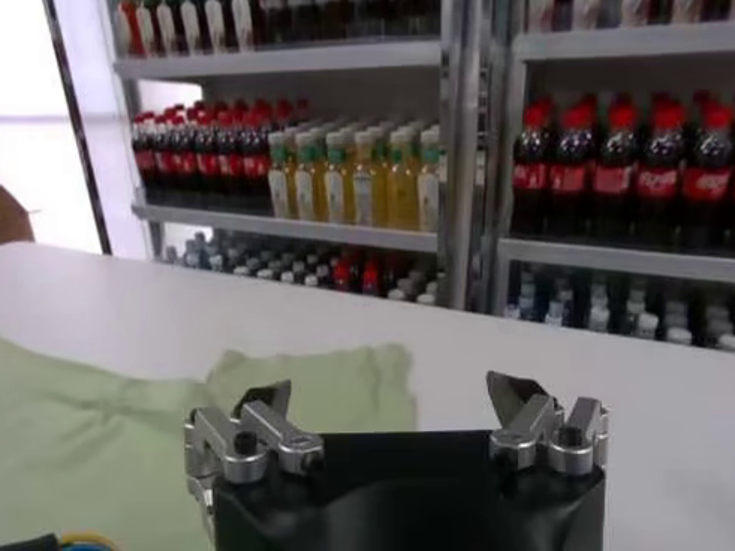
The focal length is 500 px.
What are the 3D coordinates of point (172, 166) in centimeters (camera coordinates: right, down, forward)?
(-48.7, -27.2, 125.8)

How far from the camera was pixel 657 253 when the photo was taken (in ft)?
2.711

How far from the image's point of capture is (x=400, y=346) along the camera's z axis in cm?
46.6

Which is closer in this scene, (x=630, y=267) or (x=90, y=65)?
(x=630, y=267)

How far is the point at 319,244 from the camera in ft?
4.537

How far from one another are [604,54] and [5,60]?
267.3 centimetres

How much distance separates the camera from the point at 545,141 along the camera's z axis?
0.873 meters

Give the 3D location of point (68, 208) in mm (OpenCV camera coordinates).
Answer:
(-1509, -335, 2531)

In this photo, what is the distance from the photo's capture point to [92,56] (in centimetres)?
210.6

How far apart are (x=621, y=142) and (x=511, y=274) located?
1.198 feet

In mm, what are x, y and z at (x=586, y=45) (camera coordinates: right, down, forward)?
(354, -372, 794)

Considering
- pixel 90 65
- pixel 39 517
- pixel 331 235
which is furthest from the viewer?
pixel 90 65

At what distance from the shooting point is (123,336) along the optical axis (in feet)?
1.699

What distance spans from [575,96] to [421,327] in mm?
845

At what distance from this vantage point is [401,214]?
1038mm

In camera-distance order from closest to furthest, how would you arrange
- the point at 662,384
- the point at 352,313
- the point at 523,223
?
1. the point at 662,384
2. the point at 352,313
3. the point at 523,223

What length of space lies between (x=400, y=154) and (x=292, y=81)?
527mm

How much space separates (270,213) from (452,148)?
51.4 centimetres

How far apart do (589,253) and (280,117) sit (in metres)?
0.769

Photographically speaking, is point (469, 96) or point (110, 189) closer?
point (469, 96)

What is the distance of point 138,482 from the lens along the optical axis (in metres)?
0.326

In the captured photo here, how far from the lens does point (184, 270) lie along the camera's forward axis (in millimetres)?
683

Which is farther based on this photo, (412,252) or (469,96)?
(412,252)
